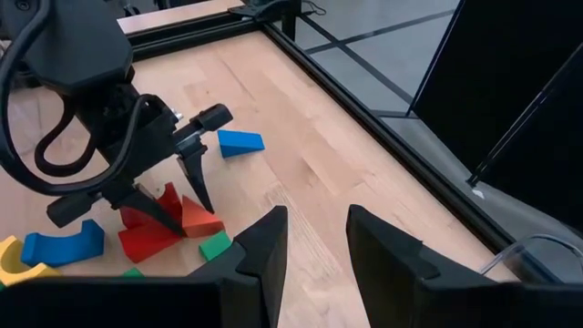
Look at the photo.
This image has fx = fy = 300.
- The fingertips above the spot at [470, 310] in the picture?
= yes
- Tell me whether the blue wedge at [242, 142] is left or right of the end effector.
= left
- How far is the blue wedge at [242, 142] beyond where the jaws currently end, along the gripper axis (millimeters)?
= 293
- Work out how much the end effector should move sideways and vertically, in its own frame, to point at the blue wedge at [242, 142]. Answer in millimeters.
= 82 left / 58 down
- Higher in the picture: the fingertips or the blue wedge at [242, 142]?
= the blue wedge at [242, 142]
